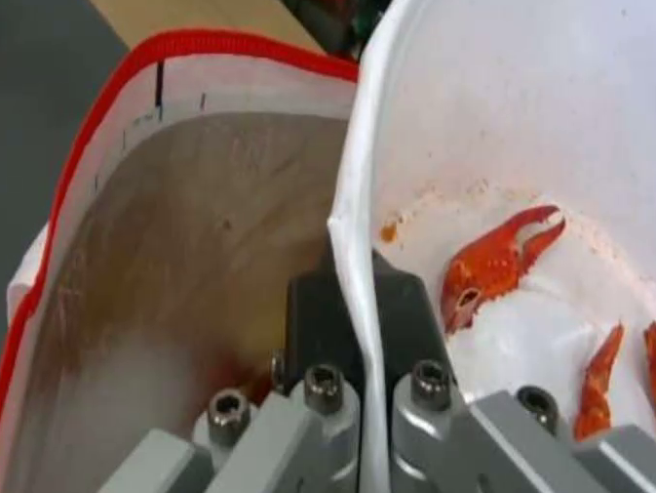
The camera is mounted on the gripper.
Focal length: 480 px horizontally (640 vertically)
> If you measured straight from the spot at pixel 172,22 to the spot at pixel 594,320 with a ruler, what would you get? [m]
About 0.563 m apart.
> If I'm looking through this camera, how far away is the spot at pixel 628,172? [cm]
It's 20.6 cm away.
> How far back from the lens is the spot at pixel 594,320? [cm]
Somewhere near 21.0 cm.
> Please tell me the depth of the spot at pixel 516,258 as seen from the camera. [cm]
About 21.0 cm from the camera.
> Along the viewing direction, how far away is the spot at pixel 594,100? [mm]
Roughly 196 mm from the viewpoint.
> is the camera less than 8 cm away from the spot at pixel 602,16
no
